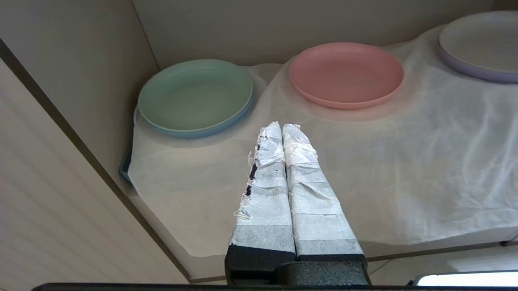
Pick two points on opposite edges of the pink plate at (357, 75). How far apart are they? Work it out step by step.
True span ≈ 19.5 cm
Edges: (289, 75), (403, 75)
Span in pixels = 403 - 289 = 114 px
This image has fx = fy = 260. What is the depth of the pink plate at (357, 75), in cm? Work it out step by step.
Depth = focal length · true span / span in pixels = 260 · 19.5 / 114 = 44.5 cm
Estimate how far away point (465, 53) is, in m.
0.471
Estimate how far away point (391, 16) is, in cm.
59.0
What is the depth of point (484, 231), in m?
0.601
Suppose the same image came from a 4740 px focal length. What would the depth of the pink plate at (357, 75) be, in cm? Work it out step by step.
Depth = focal length · true span / span in pixels = 4740 · 19.5 / 114 = 810.8 cm
